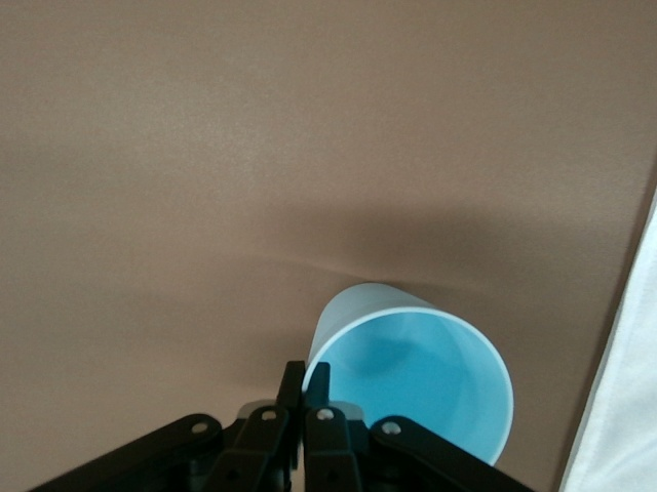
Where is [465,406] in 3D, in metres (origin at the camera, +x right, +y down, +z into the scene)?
(0.058, 0.068, 0.172)

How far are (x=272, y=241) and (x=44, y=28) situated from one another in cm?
16.2

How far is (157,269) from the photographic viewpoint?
0.22m

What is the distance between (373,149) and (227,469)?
6.52 inches

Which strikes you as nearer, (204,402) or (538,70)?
(538,70)

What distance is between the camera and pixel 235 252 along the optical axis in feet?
0.72

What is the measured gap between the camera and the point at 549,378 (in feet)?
0.74

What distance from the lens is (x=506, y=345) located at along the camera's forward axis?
22.3 centimetres

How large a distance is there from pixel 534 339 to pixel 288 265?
14.3 cm

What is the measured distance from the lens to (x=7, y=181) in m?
0.22

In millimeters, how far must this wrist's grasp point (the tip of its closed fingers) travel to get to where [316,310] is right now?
66

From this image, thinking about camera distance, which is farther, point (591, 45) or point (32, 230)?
point (32, 230)

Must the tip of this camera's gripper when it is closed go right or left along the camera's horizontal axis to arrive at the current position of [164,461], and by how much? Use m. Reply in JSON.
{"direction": "left", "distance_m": 0.031}

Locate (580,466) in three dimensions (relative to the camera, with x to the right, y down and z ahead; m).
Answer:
(0.146, 0.127, 0.232)

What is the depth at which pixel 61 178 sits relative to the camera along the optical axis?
21.7 cm

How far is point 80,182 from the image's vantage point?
21.7 centimetres

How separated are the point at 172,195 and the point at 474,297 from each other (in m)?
0.17

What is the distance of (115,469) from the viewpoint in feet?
0.30

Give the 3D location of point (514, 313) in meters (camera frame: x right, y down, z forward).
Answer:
(0.102, 0.035, 0.220)

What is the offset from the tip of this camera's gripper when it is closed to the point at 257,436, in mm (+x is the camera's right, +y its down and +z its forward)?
(-10, -12, -58)

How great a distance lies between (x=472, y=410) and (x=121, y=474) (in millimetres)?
133

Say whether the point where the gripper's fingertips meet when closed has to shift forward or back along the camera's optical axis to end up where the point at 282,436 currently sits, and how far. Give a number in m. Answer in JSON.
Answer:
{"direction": "back", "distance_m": 0.055}

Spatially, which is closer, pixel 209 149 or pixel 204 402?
pixel 209 149

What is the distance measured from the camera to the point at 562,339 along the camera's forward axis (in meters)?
0.22

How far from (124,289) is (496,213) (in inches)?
8.30
